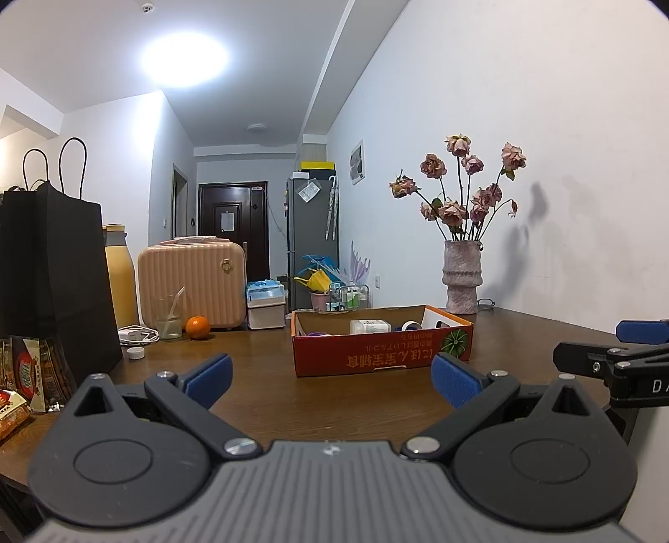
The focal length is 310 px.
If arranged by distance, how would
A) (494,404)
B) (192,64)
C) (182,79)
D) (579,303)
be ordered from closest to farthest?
(494,404) < (579,303) < (192,64) < (182,79)

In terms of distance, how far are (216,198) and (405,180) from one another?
15.367 feet

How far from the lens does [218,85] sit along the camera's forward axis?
8.709 feet

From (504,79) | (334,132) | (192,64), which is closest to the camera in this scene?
(504,79)

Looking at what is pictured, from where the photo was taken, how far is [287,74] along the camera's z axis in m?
2.608

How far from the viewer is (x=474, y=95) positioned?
3.408 feet

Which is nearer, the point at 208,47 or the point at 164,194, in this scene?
the point at 208,47

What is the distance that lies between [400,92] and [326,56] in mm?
1091

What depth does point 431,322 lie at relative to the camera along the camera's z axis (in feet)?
2.292

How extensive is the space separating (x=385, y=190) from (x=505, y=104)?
1.266 meters

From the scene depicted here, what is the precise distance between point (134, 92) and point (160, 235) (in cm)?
165.4

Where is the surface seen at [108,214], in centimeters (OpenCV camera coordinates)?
(-223.0, -64.0, 246.0)

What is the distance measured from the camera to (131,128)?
96.58 inches

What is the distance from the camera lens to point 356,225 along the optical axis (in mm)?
2828

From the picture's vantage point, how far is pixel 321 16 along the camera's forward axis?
1.712 meters

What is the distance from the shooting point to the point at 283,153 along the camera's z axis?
15.712ft

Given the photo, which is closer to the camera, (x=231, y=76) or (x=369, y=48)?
(x=369, y=48)

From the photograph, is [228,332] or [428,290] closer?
[228,332]

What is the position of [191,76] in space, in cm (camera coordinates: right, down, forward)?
(-140.1, -199.6, 236.5)

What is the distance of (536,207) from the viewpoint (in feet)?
2.735

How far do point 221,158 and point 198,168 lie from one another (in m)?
0.437

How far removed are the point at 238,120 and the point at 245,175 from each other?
52.65 inches

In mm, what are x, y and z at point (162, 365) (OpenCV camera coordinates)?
(-331, 166, 520)
